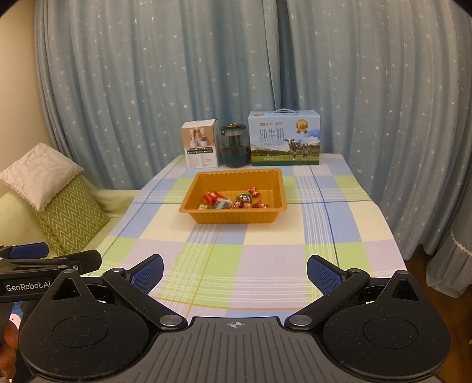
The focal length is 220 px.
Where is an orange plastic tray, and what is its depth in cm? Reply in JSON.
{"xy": [228, 182], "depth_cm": 71.9}
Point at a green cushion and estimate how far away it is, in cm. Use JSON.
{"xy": [71, 220], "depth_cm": 99.6}
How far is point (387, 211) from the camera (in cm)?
118.1
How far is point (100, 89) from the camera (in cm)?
100.6
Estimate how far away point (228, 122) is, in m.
1.072
